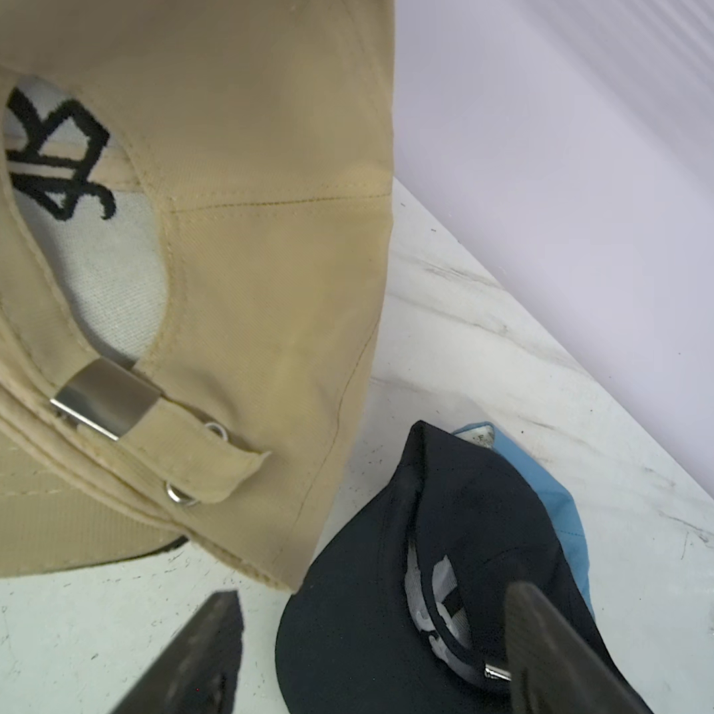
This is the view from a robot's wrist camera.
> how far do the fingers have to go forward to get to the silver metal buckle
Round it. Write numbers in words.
Four centimetres.
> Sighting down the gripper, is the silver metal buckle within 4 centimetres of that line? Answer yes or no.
No.
